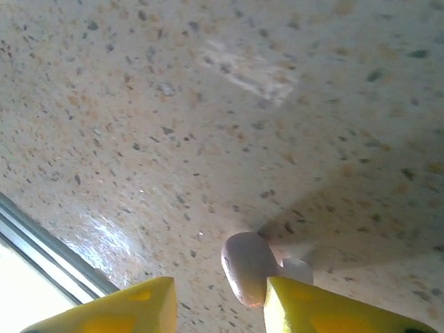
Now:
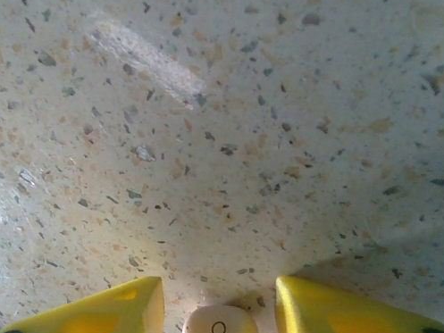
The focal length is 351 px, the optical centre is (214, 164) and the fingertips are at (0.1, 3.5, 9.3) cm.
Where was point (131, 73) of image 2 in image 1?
[144, 19]
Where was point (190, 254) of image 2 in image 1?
[220, 183]
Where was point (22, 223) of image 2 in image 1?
[102, 175]
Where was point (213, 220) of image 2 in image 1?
[230, 144]
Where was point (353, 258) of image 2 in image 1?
[359, 163]
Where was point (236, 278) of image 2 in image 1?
[261, 204]
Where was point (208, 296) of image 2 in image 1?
[244, 228]
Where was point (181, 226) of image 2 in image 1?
[207, 154]
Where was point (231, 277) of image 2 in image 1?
[257, 202]
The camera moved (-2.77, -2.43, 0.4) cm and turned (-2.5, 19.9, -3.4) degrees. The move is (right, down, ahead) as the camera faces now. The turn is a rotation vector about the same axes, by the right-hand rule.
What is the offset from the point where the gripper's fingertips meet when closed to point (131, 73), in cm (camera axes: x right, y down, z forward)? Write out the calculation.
Match in image 1: (144, 19)
Lens distortion: small
Corrected for the turn = (144, 19) rotated by (2.5, -19.9, 3.4) degrees = (10, -30)
Disparity in x = 10 - 131 = -121 px
Pixels from centre = 10 - 214 = -204 px
Depth = (focal length * move right - pixels from centre * move ahead) / disparity = (351 * (-2.77) - (-204) * 0.4) / (-121) = (-972.27 - (-81.6)) / (-121) = -890.67 / (-121) = 7.4 cm
Right of the camera = (x - centre x) * depth / focal length = (131 - 214) * 7.4 / 351 = -1.7 cm
Down from the camera = (y - centre y) * depth / focal length = (73 - 164) * 7.4 / 351 = -1.9 cm
From the fingertips = (right, down, depth) - fingertips = (-1.7, -1.9, 7.4) - (0.1, 3.5, 9.3) = (-1.8, -5.4, -1.9) cm
Between the fingers? no
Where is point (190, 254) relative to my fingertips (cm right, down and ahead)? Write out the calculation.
Match in image 1: (220, 183)
Lens distortion: small
Corrected for the turn = (220, 183) rotated by (2.5, -19.9, 3.4) degrees = (93, 165)
Disparity in x = 93 - 190 = -97 px
Pixels from centre = 93 - 214 = -121 px
Depth = (focal length * move right - pixels from centre * move ahead) / disparity = (351 * (-2.77) - (-121) * 0.4) / (-97) = (-972.27 - (-48.4)) / (-97) = -923.87 / (-97) = 9.5 cm
Right of the camera = (x - centre x) * depth / focal length = (190 - 214) * 9.5 / 351 = -0.6 cm
Down from the camera = (y - centre y) * depth / focal length = (254 - 164) * 9.5 / 351 = 2.4 cm
From the fingertips = (right, down, depth) - fingertips = (-0.6, 2.4, 9.5) - (0.1, 3.5, 9.3) = (-0.7, -1.1, 0.2) cm
Between the fingers? maybe
